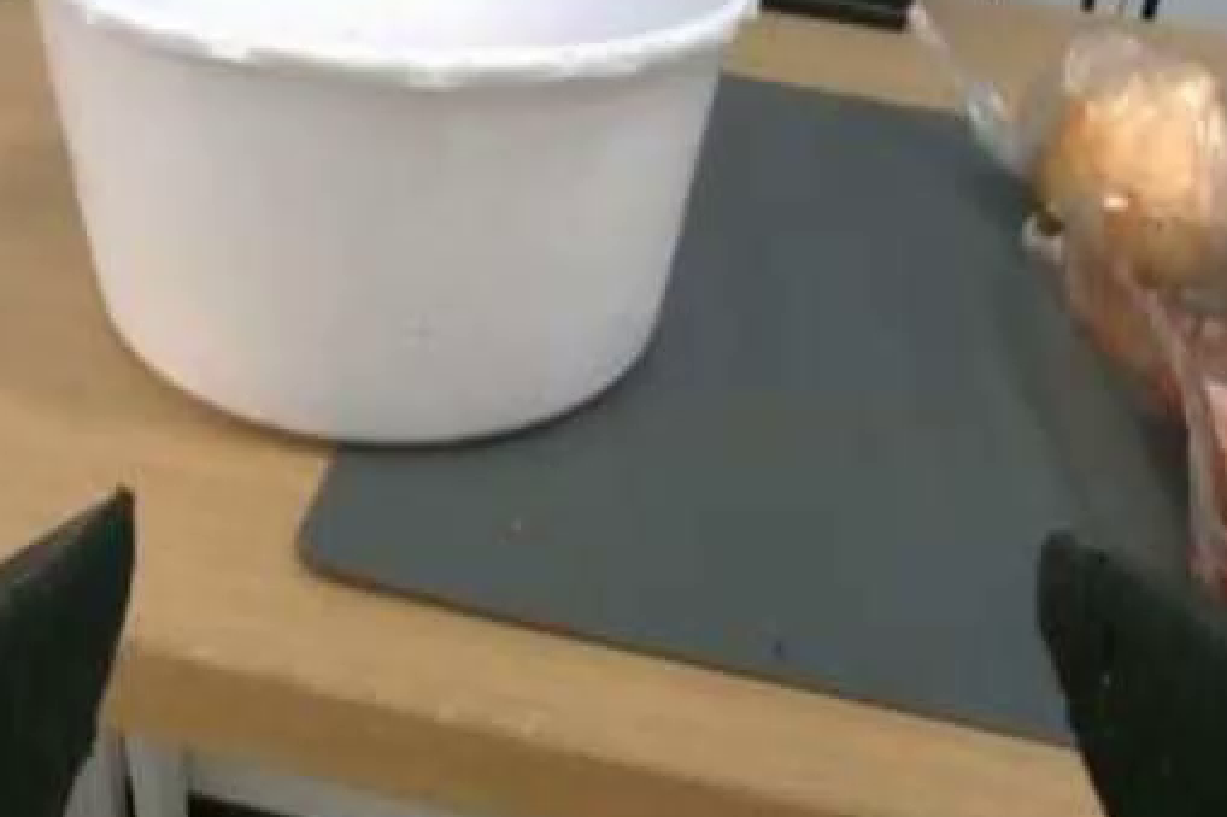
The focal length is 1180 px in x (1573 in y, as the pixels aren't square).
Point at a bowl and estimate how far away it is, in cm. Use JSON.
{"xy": [396, 179], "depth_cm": 30.2}
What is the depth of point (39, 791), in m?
0.106
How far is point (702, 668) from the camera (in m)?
0.294
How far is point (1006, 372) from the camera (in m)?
0.405
